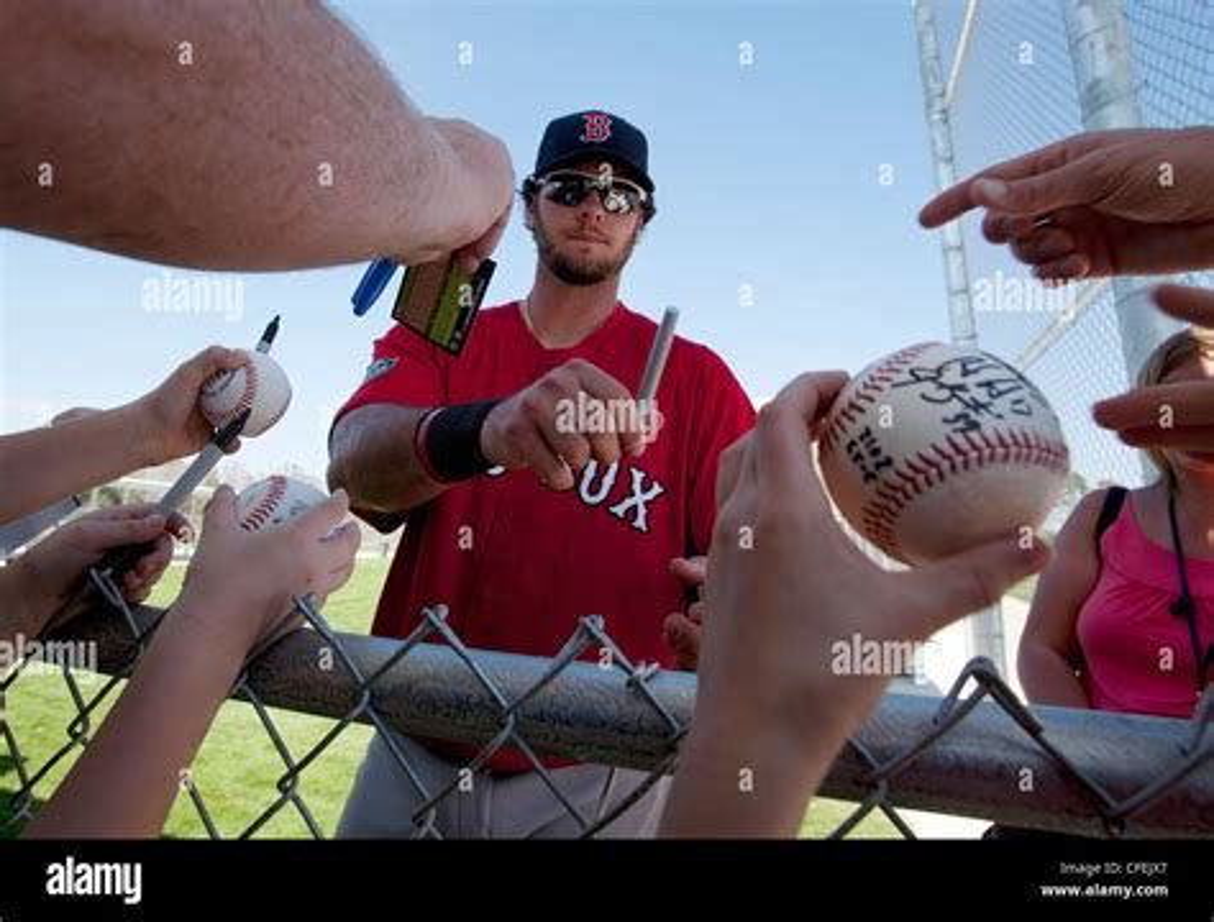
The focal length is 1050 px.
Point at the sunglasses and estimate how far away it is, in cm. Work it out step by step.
Position in the image: (592, 183)
Edge pixels: (536, 183), (646, 198)
Span in pixels = sqrt((646 - 536)**2 + (198 - 183)**2) = 111 px
Physical span ~ 17.4 cm
Distance from the camera = focal length * physical span / span in pixels = 1050 * 17.4 / 111 = 164.6 cm
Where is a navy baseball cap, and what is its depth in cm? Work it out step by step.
Position in the image: (595, 144)
Edge pixels: (544, 139), (646, 149)
Span in pixels = sqrt((646 - 544)**2 + (149 - 139)**2) = 102 px
Physical span ~ 16.2 cm
Distance from the camera = focal length * physical span / span in pixels = 1050 * 16.2 / 102 = 166.8 cm
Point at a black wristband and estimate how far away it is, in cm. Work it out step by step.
Position in the image: (457, 441)
Edge pixels: (444, 477), (472, 403)
Span in pixels = sqrt((472 - 444)**2 + (477 - 403)**2) = 79 px
Physical span ~ 8.8 cm
Distance from the camera = focal length * physical span / span in pixels = 1050 * 8.8 / 79 = 117.0 cm
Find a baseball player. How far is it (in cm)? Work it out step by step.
Position in the image: (536, 485)
Edge pixels: (475, 833), (603, 116)
Span in pixels = sqrt((603 - 475)**2 + (833 - 116)**2) = 728 px
Physical span ~ 96.4 cm
Distance from the camera = focal length * physical span / span in pixels = 1050 * 96.4 / 728 = 139.0 cm
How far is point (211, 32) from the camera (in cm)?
66.9
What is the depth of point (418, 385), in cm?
146.7
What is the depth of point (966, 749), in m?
0.685
